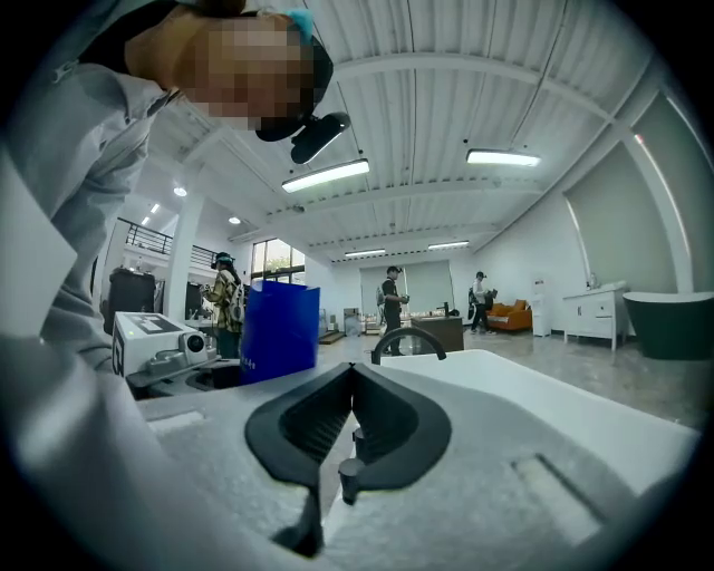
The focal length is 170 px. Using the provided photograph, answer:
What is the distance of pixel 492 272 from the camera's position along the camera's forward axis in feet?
13.574

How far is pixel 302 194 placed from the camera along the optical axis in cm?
265.4

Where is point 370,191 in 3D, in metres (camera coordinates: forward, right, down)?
(2.635, 0.301, -1.539)

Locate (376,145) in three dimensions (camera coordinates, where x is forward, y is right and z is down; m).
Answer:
(1.761, 0.294, -1.718)

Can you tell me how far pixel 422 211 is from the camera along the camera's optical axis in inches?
130.19

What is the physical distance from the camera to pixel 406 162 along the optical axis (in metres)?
2.027

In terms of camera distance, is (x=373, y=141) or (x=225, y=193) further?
(x=225, y=193)

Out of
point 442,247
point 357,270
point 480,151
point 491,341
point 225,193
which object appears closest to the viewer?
point 480,151

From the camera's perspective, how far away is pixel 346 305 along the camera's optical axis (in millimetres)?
5299

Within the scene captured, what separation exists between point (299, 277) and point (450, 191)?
16.001ft

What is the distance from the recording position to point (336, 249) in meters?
4.734

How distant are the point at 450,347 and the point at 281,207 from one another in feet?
11.492

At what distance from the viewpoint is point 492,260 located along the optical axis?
13.437 feet

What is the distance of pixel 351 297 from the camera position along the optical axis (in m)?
5.278

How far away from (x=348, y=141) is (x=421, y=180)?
134.6 cm

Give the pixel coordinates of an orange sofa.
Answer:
(512,315)

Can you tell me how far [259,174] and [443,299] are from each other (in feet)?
17.941

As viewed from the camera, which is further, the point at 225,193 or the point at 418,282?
the point at 418,282
